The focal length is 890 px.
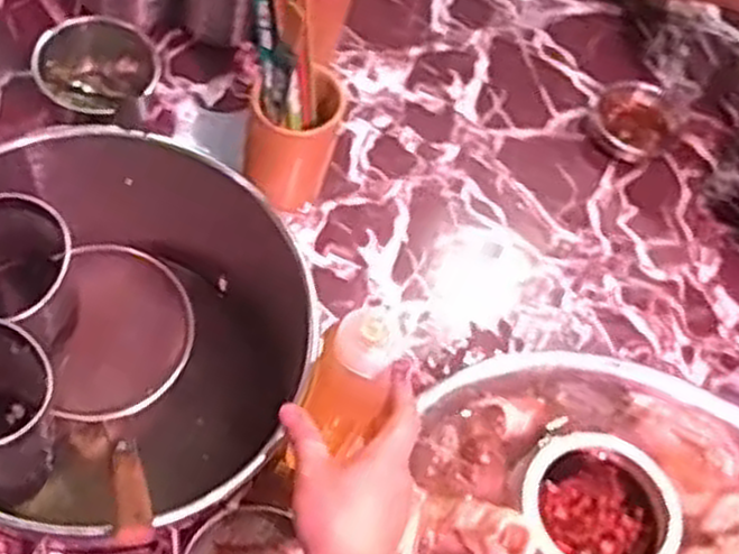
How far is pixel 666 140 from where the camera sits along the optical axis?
39.84 inches

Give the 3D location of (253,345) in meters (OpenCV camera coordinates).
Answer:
(-0.112, 0.066, 0.850)

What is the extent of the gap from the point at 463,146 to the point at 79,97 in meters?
0.399

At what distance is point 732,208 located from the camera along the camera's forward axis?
3.287 feet

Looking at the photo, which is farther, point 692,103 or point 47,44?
point 692,103

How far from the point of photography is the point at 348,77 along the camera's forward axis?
98.3cm

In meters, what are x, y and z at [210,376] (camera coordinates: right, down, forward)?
(-0.154, 0.095, 0.844)

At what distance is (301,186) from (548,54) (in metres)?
0.346

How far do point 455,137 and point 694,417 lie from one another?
13.73 inches

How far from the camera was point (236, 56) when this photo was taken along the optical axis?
96.0cm

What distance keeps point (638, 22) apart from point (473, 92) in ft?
0.745

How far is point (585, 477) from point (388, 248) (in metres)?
0.268

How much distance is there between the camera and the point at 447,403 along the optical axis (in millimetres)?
818

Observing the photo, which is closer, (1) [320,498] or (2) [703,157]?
(1) [320,498]

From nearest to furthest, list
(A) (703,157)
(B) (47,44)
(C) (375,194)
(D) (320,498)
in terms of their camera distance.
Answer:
1. (D) (320,498)
2. (B) (47,44)
3. (C) (375,194)
4. (A) (703,157)

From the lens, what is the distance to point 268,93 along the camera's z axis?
80.9cm

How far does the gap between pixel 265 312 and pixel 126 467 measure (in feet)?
0.789

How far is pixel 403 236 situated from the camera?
0.898 m

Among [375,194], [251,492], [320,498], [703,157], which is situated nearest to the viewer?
[320,498]

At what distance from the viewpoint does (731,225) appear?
0.992 meters

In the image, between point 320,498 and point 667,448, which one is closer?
point 320,498

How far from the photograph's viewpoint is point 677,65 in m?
1.096

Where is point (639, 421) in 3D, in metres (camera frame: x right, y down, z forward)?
(0.225, 0.128, 0.854)
